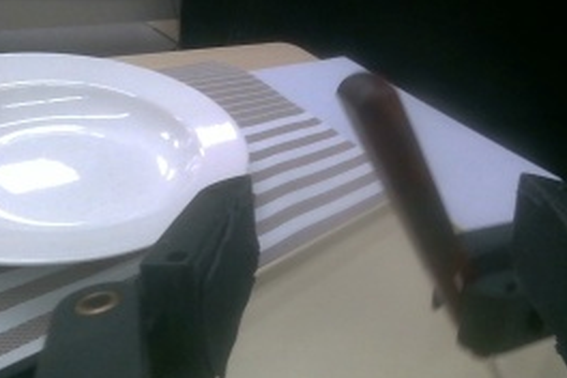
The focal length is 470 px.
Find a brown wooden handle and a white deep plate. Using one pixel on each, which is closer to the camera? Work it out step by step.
Brown wooden handle: pixel (445, 258), depth ≈ 12.5 cm
White deep plate: pixel (56, 151), depth ≈ 30.4 cm
Compare the depths: 12.5 < 30.4
Closer to the camera: brown wooden handle
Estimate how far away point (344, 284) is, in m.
0.28
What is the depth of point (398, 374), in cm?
24.3
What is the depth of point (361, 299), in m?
0.28
